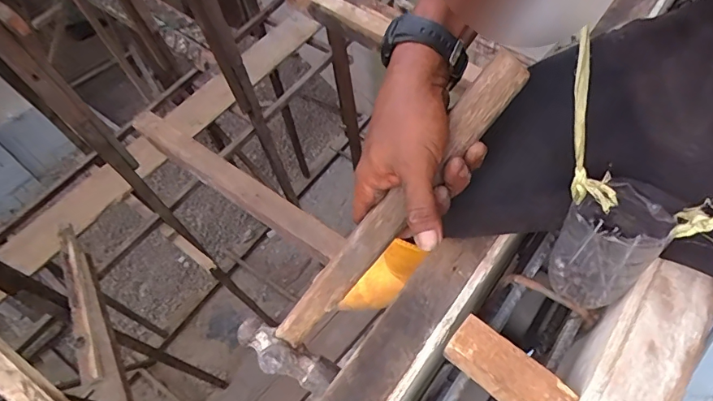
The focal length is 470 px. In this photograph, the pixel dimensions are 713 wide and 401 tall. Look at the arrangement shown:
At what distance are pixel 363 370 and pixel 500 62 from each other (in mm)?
261

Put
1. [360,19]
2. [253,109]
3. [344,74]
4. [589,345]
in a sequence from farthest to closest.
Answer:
[344,74], [253,109], [360,19], [589,345]

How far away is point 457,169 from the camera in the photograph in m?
0.34

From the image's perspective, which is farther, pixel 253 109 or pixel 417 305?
pixel 253 109

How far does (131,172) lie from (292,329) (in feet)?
5.89

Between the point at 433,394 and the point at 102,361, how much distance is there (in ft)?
5.81

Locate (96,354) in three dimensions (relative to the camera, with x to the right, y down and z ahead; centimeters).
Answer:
(-98.3, 58.6, 185.3)

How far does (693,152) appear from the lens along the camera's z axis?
325 millimetres

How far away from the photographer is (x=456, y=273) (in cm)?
42.4

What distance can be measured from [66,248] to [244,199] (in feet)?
4.84

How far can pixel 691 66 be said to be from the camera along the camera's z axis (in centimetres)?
32.8

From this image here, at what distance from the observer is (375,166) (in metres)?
0.34

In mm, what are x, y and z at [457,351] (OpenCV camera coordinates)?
(80, 119, 365)

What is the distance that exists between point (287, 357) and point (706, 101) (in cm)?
38.1

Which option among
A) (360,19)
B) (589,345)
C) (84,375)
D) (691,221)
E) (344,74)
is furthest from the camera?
(344,74)

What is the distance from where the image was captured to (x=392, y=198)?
36.5 cm

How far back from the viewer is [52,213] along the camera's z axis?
2267 mm

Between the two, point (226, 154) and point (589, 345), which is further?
point (226, 154)

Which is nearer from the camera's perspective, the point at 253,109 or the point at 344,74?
the point at 253,109

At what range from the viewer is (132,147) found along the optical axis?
8.256ft

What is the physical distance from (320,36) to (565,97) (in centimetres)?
256.6

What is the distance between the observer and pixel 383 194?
14.29 inches

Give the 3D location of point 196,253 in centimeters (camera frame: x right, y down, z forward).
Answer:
(-71.9, 24.2, 219.0)
